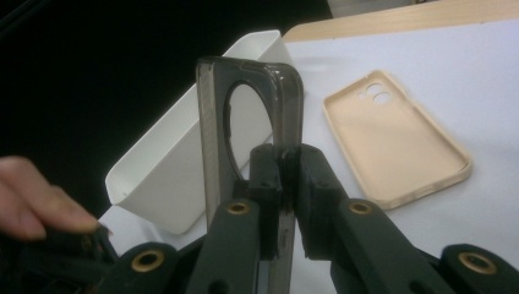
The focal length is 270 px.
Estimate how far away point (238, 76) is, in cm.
11.6
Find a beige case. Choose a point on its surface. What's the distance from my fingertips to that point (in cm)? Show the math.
Where the fingertips would meet: pixel (280, 162), depth ≈ 11.2 cm
Beige case: pixel (408, 161), depth ≈ 23.2 cm
Forward = object depth − fingertip depth = 23.2 − 11.2 = 12.0 cm
Right of the fingertips ≈ 12.2 cm
Down from the fingertips ≈ 0.6 cm
Distance = √(forward² + right² + down²) = √(12.0² + 12.2² + 0.6²) = 17.1 cm
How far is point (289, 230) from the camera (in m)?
0.106
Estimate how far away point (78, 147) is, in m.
0.867
